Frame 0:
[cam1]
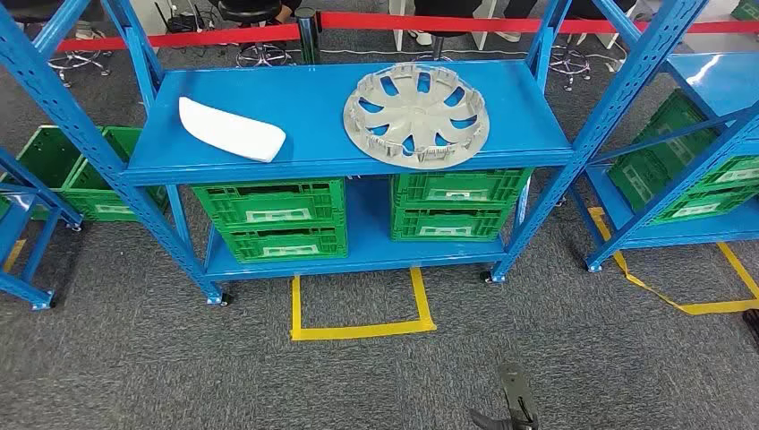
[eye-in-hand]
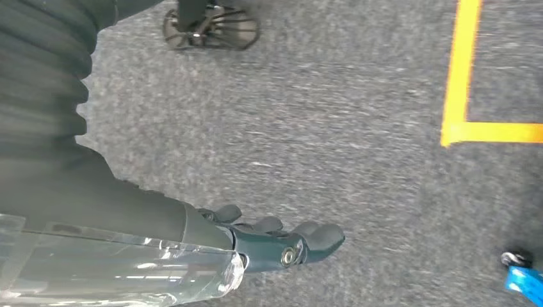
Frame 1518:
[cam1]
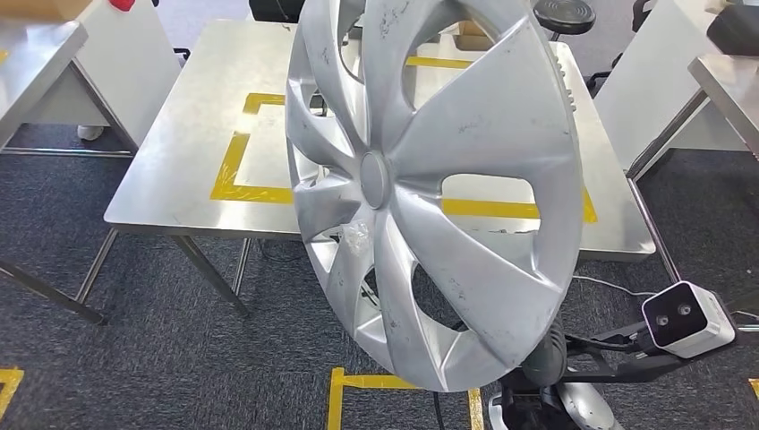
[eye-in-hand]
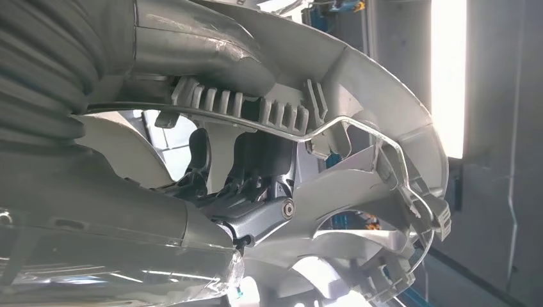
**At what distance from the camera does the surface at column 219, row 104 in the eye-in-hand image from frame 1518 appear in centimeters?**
11.3 centimeters.

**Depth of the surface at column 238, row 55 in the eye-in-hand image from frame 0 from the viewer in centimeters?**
Approximately 52.7 centimeters.

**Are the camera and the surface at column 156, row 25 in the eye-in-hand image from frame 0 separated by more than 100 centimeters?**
No.

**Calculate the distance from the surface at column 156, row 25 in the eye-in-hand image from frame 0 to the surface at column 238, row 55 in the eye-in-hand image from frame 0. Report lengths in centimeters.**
Looks like 18.5 centimeters.

